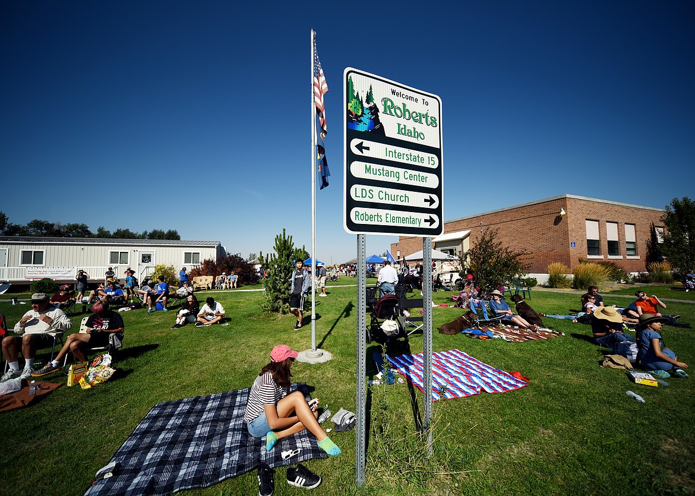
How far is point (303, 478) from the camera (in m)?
2.555
